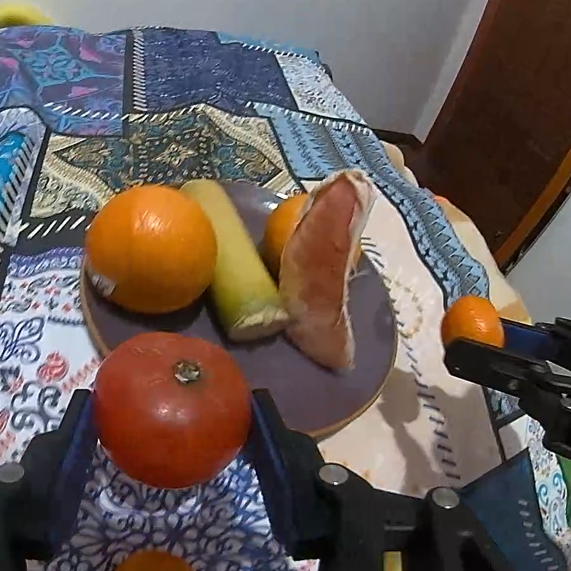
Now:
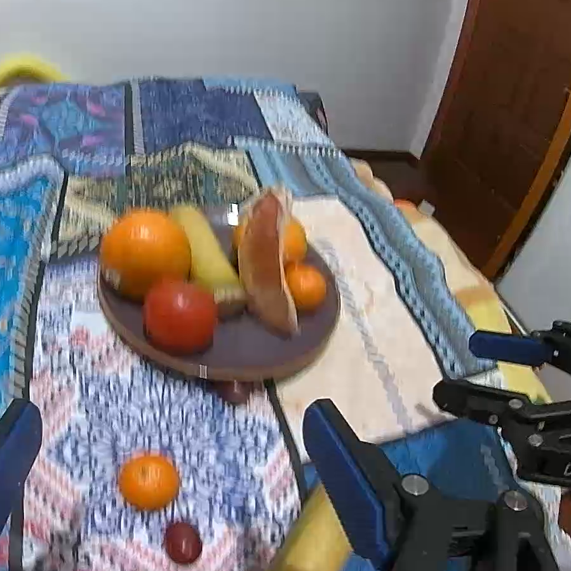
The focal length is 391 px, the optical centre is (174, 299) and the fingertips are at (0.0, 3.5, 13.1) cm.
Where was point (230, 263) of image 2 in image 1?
[265, 266]
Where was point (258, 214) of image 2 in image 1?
[321, 209]
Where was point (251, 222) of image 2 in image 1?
[308, 219]
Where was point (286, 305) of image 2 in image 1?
[343, 333]
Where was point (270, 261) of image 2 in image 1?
[332, 276]
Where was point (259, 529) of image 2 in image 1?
out of view
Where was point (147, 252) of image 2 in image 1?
[156, 250]
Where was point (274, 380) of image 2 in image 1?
[319, 438]
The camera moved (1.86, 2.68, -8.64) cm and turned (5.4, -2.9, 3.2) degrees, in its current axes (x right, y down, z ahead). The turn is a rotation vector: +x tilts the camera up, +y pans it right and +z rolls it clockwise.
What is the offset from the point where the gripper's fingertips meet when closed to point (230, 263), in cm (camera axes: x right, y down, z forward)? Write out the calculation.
In image 1: (265, 266)
Lens distortion: small
Without the rotation = (265, 266) rotated by (-5.4, 2.9, -3.2) degrees = (285, 297)
Shift in x = 285 - 230 = 55 px
Pixels from centre = 285 - 174 = 111 px
Depth = (focal length · move right - pixels from centre · move ahead) / shift = (391 · 1.86 - 111 · (-8.64)) / 55 = (727.26 - (-959.04)) / 55 = 1686.3 / 55 = 30.7 cm
Right of the camera = (x - centre x) · depth / focal length = (230 - 174) · 30.7 / 391 = 4.4 cm
Down from the camera = (y - centre y) · depth / focal length = (263 - 299) · 30.7 / 391 = -2.8 cm
From the fingertips = (right, down, depth) - fingertips = (4.4, -2.8, 30.7) - (0.0, 3.5, 13.1) = (4.4, -6.3, 17.6) cm
Would the fingertips close on that exact spot? no
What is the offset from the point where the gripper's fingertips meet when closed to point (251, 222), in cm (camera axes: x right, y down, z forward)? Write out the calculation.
In image 1: (308, 219)
Lens distortion: small
Without the rotation = (308, 219) rotated by (-5.4, 2.9, -3.2) degrees = (325, 248)
Shift in x = 325 - 251 = 74 px
Pixels from centre = 325 - 174 = 151 px
Depth = (focal length · move right - pixels from centre · move ahead) / shift = (391 · 1.86 - 151 · (-8.64)) / 74 = (727.26 - (-1304.64)) / 74 = 2031.9 / 74 = 27.5 cm
Right of the camera = (x - centre x) · depth / focal length = (251 - 174) · 27.5 / 391 = 5.4 cm
Down from the camera = (y - centre y) · depth / focal length = (222 - 299) · 27.5 / 391 = -5.4 cm
From the fingertips = (right, down, depth) - fingertips = (5.4, -5.4, 27.5) - (0.0, 3.5, 13.1) = (5.4, -8.9, 14.4) cm
Would the fingertips close on that exact spot? no
